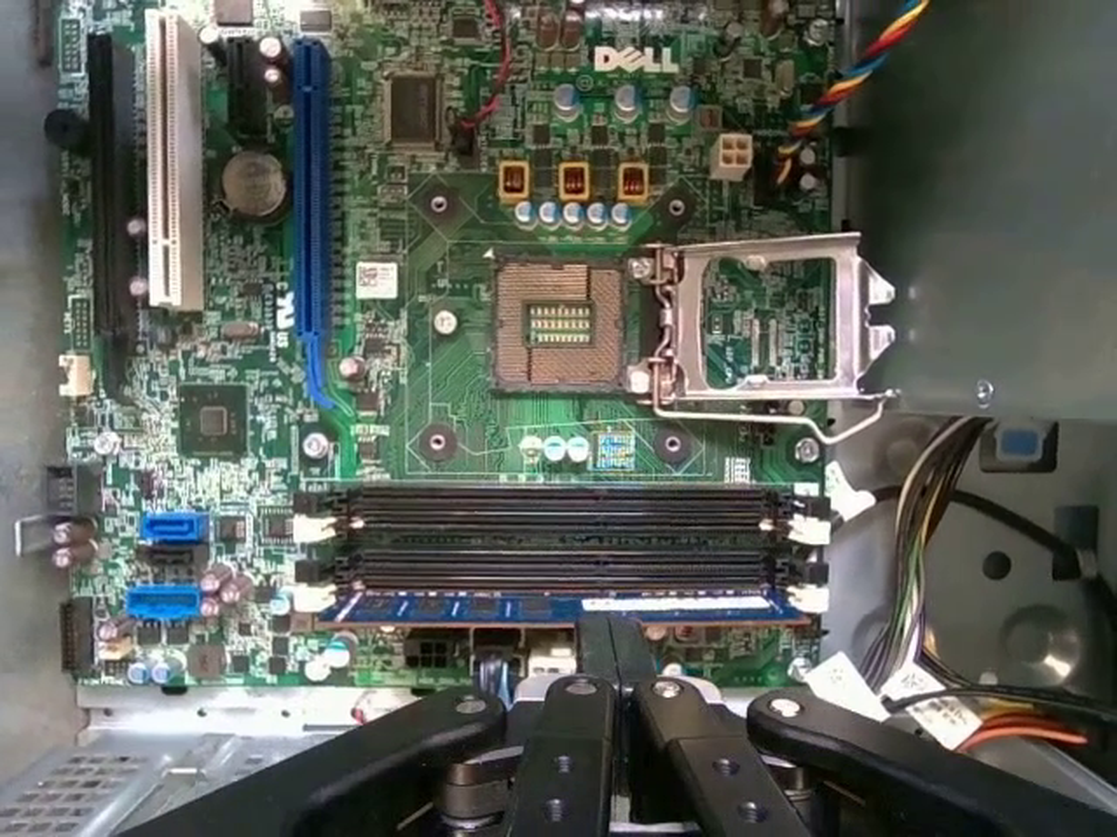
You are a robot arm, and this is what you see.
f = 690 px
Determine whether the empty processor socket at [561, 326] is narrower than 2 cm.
no
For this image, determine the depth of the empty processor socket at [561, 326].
It's about 21.9 cm away.
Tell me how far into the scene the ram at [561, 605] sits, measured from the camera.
Close to 20.2 cm.
